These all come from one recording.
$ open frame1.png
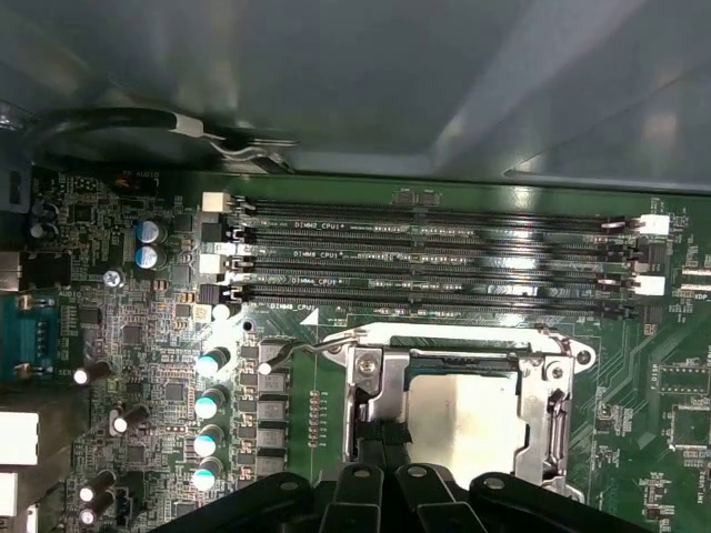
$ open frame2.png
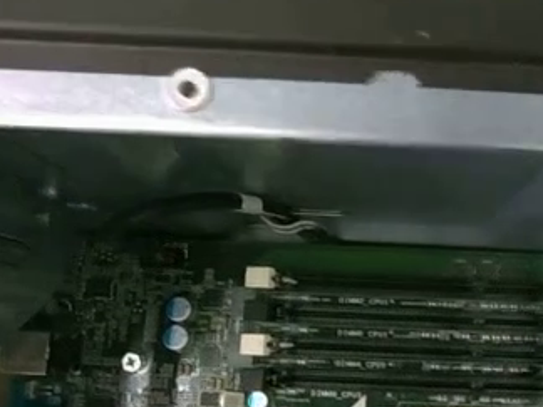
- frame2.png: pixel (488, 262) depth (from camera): 21.5 cm
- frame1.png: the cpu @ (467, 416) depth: 15.9 cm
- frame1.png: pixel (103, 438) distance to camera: 16.6 cm
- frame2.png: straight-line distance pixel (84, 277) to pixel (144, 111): 16.6 cm
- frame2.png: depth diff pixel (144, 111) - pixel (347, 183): -7.9 cm
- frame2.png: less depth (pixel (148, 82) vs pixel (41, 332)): Pixel (148, 82)
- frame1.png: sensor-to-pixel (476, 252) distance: 16.3 cm
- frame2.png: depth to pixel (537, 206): 16.0 cm
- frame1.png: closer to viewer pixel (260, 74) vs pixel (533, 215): Pixel (260, 74)
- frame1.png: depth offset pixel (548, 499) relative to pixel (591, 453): -6.8 cm
